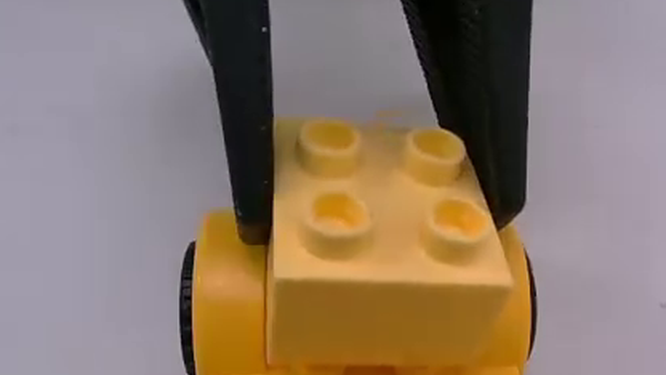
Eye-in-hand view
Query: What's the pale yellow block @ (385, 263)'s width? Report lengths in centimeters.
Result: 3.2
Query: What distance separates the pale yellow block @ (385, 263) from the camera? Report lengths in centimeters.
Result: 8.4
